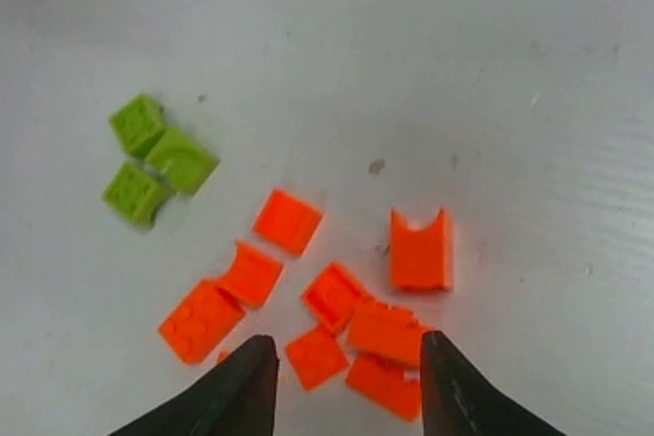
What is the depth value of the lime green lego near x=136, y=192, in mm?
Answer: 222 millimetres
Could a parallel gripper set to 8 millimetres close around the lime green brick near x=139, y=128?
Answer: No
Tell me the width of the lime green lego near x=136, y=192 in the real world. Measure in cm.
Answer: 1.8 centimetres
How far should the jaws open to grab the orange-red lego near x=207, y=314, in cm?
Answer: 1.7 centimetres
